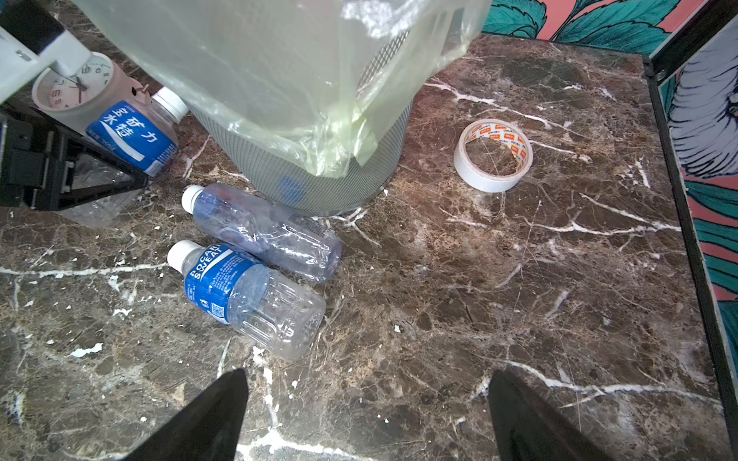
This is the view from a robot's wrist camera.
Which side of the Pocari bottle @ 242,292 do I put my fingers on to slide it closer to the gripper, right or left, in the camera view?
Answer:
Left.
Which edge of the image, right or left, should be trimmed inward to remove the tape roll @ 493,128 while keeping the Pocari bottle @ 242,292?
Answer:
Right.
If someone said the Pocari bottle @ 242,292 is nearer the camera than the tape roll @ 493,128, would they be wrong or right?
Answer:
Right.
